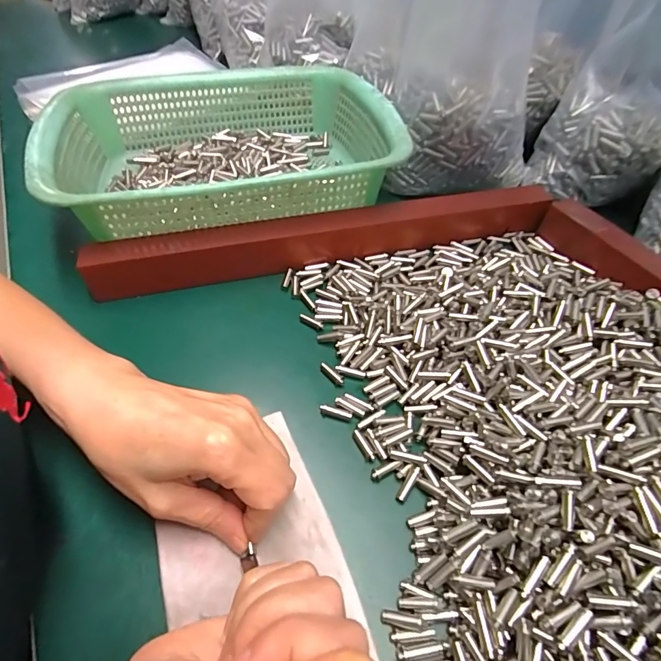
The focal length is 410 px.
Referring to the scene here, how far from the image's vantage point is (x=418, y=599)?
7.98 inches

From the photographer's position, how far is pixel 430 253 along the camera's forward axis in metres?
0.371

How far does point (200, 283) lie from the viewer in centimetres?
33.5

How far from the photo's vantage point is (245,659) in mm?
121

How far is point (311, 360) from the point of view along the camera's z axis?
1.010ft

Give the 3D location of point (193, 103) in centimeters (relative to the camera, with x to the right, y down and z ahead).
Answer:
(-14.4, -23.8, 43.4)

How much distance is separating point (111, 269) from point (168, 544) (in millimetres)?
197

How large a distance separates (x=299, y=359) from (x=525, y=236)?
0.804 ft

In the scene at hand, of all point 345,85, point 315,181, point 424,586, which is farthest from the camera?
point 345,85

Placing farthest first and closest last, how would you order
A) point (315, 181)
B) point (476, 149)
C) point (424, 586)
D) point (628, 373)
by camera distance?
1. point (476, 149)
2. point (315, 181)
3. point (628, 373)
4. point (424, 586)

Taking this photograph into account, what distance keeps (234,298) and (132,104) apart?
0.247 metres

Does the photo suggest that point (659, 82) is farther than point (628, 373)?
Yes

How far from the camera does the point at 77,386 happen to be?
0.675 feet

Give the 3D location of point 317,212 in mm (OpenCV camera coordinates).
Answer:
(-11, -100, 349)

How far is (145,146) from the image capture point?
17.49 inches

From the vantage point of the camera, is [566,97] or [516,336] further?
[566,97]

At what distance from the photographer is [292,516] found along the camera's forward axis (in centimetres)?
22.9

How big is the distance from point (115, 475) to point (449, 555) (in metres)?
0.167

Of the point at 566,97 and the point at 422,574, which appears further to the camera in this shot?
the point at 566,97

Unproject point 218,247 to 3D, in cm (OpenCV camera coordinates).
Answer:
(-8.6, -6.4, 31.5)

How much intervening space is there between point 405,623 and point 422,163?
0.362 metres

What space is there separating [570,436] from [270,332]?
212mm

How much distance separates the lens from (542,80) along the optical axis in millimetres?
407
